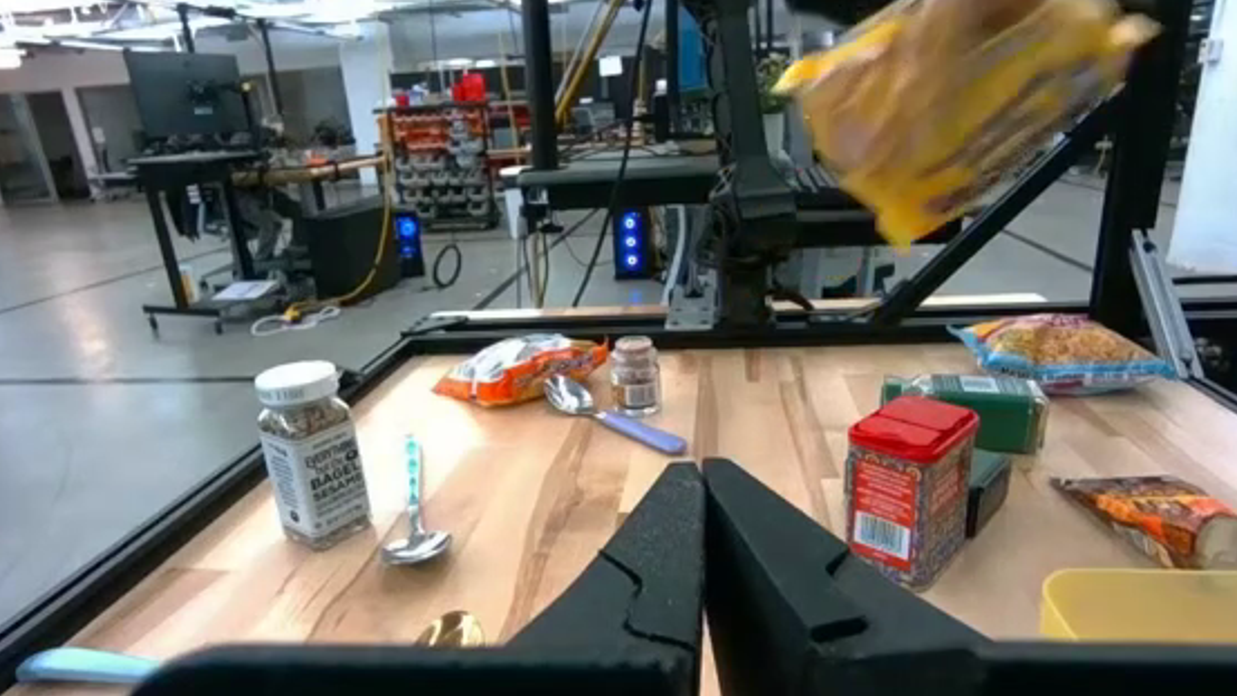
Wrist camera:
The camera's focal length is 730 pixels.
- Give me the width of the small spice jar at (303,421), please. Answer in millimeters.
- 54 mm
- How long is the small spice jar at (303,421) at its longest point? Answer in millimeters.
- 113 mm
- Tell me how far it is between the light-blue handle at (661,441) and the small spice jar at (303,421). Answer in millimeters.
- 250 mm
